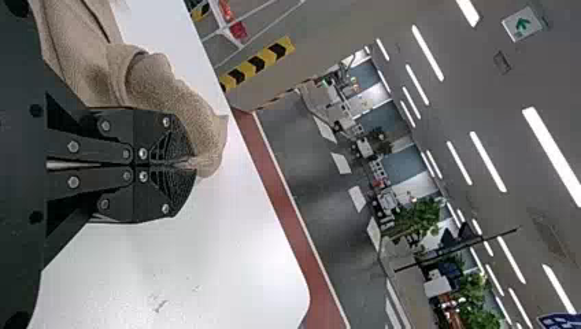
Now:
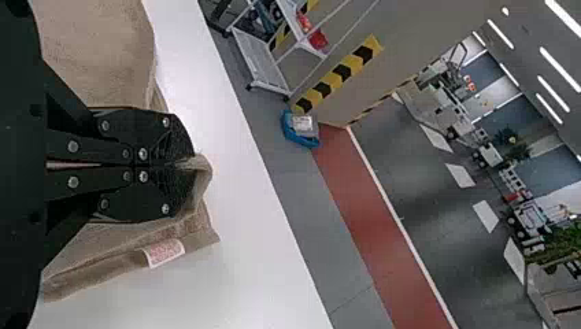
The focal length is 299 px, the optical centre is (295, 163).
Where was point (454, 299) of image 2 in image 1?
[330, 263]
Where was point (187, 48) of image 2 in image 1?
[197, 61]
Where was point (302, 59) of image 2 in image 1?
[221, 45]
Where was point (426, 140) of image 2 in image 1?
[317, 130]
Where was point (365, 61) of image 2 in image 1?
[278, 57]
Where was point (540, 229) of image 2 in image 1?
[393, 210]
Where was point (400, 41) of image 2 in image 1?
[309, 45]
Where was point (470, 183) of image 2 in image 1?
[348, 170]
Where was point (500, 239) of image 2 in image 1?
[365, 217]
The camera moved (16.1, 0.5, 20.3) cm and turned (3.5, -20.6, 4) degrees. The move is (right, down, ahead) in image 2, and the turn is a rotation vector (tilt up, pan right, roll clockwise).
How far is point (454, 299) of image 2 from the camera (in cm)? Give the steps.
Same point in image 1: (330, 263)
Lens distortion: small
With the camera's turn undone = (330, 263) rotated by (-3.5, 20.6, -4) degrees = (461, 291)
Disparity in y = 291 − 299 = -8 px, too small to triangulate
Depth by eye ≈ 267.6 cm
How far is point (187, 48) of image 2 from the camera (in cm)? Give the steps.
Same point in image 1: (197, 61)
Lens distortion: small
With the camera's turn undone = (197, 61) rotated by (-3.5, 20.6, -4) degrees = (303, 89)
Disparity in x = 303 − 187 = 116 px
Pixels from centre = 303 − 295 = 8 px
Depth = (focal length × move right − pixels from centre × move ahead) / disparity = (299 × 16.1 − 8 × 20.3) / 116 = (4813.9 − 162.4) / 116 = 4651.5 / 116 = 40.1 cm
